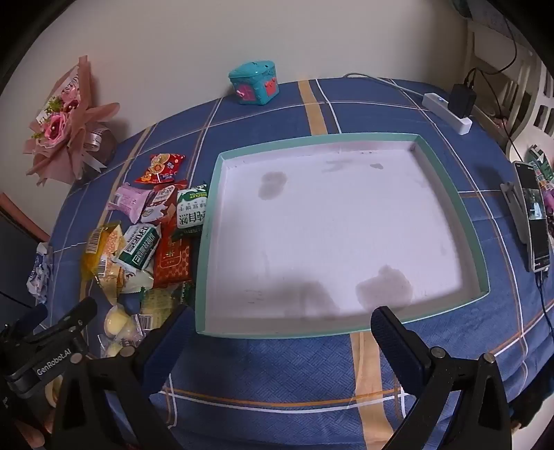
Determine whether point (337,319) is positioned at a distance of less than 10 cm from the camera.
A: No B: Yes
=> A
Determine whether the shallow teal-rimmed white tray near (339,221) is positioned at a distance of less than 40 cm from the camera.
A: Yes B: No
=> A
Determine whether point (252,185) is positioned at a distance of less than 60 cm from the camera.
A: Yes B: No
=> A
Determine whether the teal toy house near (254,82) is positioned at a distance of less than 18 cm from the camera.
A: Yes B: No
=> B
Determine whether point (226,384) is positioned at a distance of less than 27 cm from the camera.
A: No B: Yes
=> B
Determine whether point (140,306) is positioned at a distance of less than 10 cm from the camera.
A: No B: Yes
=> A
Does the camera see point (131,111) at a greater distance than point (302,258)?
A: Yes B: No
=> A
